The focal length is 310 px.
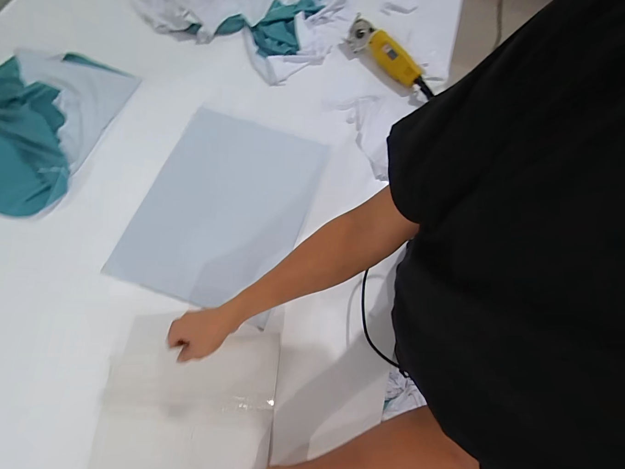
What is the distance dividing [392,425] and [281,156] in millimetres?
583

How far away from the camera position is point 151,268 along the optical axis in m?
0.60

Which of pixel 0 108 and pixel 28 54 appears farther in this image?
pixel 28 54

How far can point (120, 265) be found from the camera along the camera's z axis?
1.937 feet

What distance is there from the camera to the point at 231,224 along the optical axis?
67.3 centimetres

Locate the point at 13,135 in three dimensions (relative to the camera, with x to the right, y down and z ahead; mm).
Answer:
(-677, -223, 699)

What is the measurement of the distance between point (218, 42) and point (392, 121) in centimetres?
53.4

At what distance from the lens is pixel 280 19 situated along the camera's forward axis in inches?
34.64

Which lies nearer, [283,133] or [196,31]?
[283,133]

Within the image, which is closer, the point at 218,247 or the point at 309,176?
the point at 218,247

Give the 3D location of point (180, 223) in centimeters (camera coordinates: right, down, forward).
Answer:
(-27.5, -2.4, 64.4)

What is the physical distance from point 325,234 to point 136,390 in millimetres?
432

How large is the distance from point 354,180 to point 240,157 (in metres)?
0.28

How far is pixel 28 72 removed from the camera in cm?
77.5

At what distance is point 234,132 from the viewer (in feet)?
2.42

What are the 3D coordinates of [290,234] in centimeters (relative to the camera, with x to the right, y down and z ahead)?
(-4.8, 0.1, 68.6)

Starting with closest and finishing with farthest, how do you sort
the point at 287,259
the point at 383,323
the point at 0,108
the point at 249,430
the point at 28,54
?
the point at 287,259 < the point at 249,430 < the point at 383,323 < the point at 0,108 < the point at 28,54

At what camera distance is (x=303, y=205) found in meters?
0.71

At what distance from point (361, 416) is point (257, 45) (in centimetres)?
93.1

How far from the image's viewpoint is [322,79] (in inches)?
32.75

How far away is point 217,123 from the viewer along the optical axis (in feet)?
2.40

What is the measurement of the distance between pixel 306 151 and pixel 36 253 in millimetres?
626

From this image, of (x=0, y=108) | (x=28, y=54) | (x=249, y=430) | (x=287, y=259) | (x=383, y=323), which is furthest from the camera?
(x=28, y=54)
